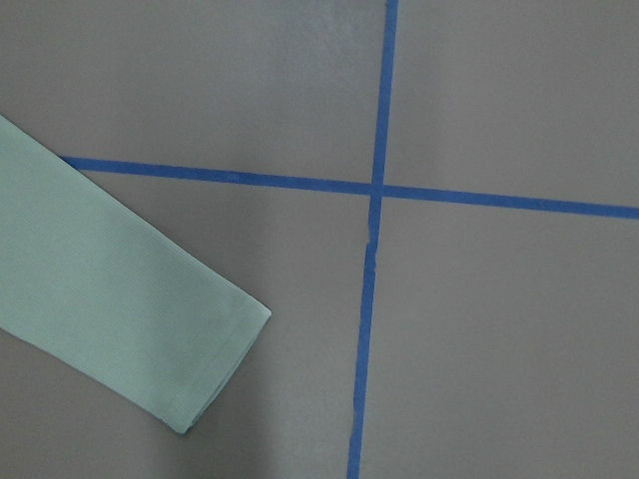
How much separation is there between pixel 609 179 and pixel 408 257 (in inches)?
7.32

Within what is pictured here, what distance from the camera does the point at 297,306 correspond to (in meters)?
0.386

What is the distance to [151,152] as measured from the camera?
1.265 ft

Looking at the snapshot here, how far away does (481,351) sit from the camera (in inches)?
15.36

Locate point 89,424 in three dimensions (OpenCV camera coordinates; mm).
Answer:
(-191, 154, 381)

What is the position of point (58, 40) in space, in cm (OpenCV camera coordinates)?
(-22.0, -16.6, 38.5)

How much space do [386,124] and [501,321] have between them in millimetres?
194

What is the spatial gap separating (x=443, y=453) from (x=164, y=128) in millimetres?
360

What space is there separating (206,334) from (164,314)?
0.039 metres

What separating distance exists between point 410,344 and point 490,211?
0.132 meters

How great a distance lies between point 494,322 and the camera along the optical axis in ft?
1.282

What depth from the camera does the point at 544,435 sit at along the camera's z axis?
39.1 centimetres

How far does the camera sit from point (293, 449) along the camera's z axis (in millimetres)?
385

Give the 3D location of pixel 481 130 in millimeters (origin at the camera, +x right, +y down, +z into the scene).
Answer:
(137, -92, 393)

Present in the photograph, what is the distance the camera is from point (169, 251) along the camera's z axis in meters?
0.384

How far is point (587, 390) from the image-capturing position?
0.392 m

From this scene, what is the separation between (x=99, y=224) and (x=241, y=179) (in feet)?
0.403

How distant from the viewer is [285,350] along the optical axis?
38.6cm
